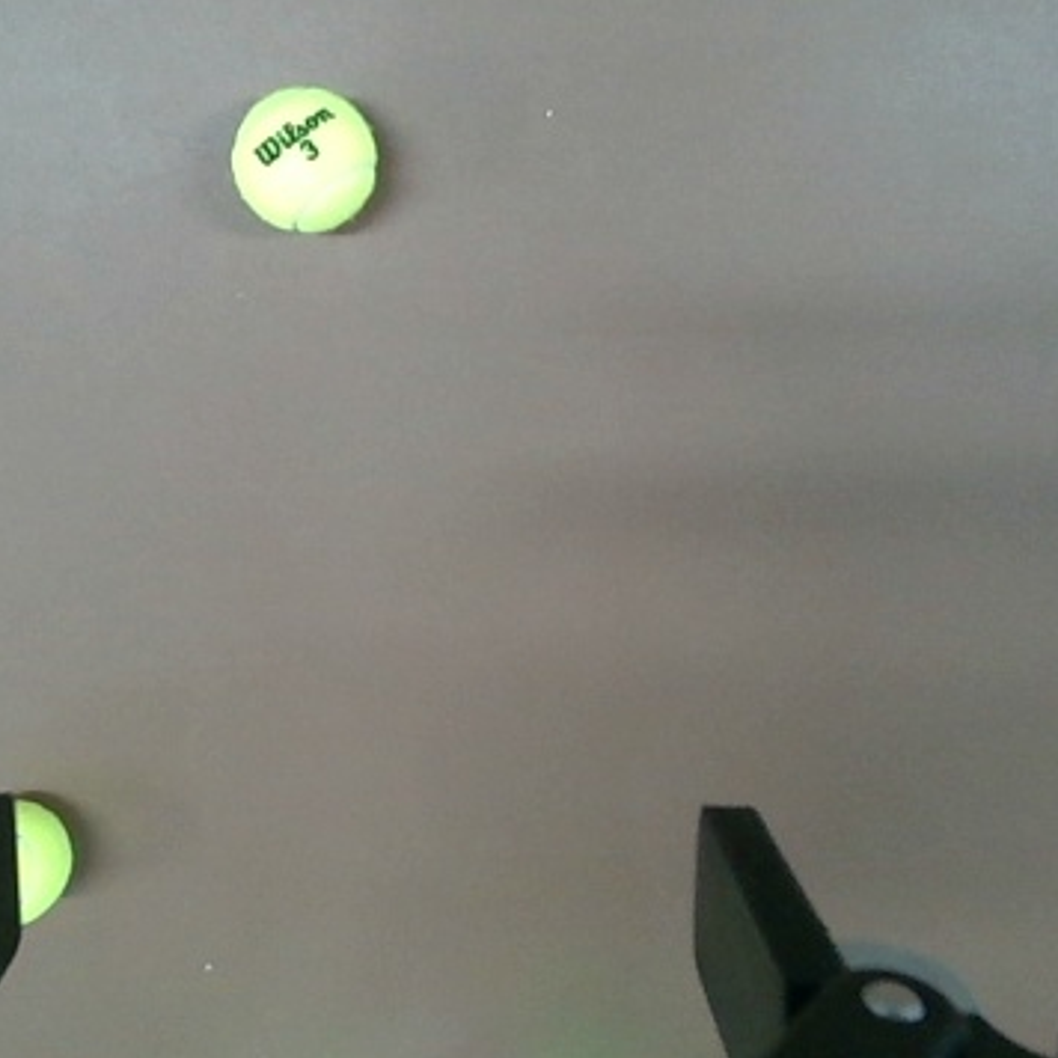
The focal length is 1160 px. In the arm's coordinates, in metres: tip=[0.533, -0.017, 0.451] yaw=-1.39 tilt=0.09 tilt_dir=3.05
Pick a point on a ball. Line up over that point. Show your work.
Ball: at (307, 141)
Going straight down, the gripper lands at: (432, 403)
Offset right in the image ~ -0.054 m
Offset up in the image ~ 0.132 m
Image right, in the arm's axes = (cos(yaw), sin(yaw)) = (cos(-1.39), sin(-1.39)) = (0.180, -0.984)
Image up, in the arm's axes = (-sin(yaw), cos(yaw)) = (0.984, 0.180)
Move = offset right * image right + offset up * image up = -0.054 * (0.180, -0.984) + 0.132 * (0.984, 0.180) = (0.120, 0.077) m
New position = tip + move = (0.533, -0.017) + (0.120, 0.077) = (0.653, 0.060) m
Distance to move = sqrt(0.120**2 + 0.077**2) = 0.143 m
Lined up before moving (within 0.02 m)? 0.143 >= 0.02, so no
